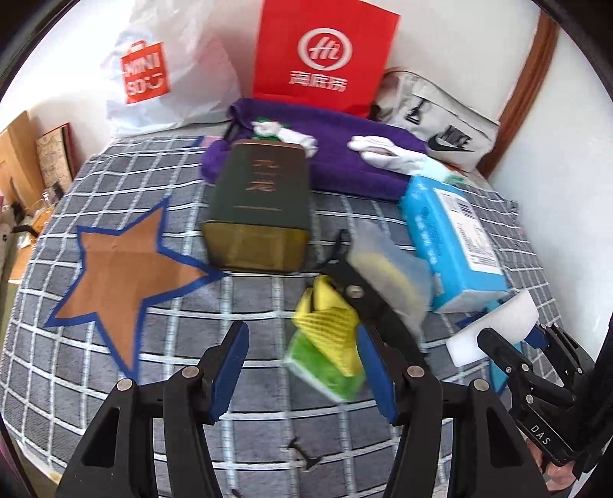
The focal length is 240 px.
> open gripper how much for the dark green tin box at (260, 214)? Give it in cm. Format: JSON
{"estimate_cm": 7.8}
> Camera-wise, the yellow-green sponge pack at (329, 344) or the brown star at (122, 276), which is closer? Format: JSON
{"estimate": "yellow-green sponge pack"}
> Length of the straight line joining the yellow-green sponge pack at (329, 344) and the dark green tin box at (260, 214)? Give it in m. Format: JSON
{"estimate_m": 0.097}
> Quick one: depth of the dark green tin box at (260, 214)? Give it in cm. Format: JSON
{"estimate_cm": 15.7}
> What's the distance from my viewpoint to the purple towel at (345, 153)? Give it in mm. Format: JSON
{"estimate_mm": 336}
